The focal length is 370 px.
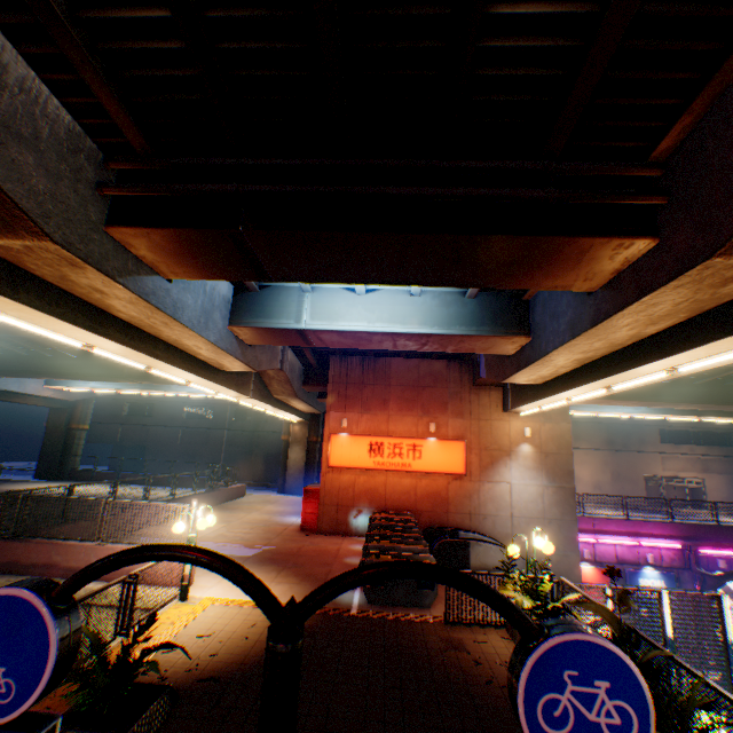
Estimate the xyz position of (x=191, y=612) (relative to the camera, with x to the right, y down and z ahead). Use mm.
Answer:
(-4114, 5787, 8633)

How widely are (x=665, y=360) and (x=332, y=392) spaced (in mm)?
13941

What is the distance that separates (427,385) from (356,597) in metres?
10.9

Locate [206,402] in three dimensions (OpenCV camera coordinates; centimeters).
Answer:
(-1939, 438, 4447)

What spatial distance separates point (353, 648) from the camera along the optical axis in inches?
294

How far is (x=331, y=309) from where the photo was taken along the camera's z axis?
1192cm

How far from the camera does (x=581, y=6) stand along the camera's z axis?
4.52 metres

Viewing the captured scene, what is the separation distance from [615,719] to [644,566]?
2562 cm

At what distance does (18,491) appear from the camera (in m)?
11.4

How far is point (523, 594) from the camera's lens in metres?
8.02

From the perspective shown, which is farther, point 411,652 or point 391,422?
point 391,422

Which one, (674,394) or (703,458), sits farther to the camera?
(703,458)

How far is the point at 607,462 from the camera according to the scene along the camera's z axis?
41.2 m

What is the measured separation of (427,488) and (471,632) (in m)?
9.40

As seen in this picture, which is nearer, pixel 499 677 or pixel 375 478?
pixel 499 677

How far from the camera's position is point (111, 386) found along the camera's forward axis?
29.1m

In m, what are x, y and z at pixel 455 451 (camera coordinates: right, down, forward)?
(4.34, 4.18, 17.94)

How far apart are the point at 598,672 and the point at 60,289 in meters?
9.68

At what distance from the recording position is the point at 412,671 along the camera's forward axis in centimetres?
679

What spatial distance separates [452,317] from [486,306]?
3.72ft

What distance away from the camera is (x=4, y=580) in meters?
9.85

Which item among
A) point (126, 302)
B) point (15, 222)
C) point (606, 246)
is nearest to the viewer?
point (15, 222)

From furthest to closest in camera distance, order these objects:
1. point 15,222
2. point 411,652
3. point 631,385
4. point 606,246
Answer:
point 631,385 → point 411,652 → point 606,246 → point 15,222
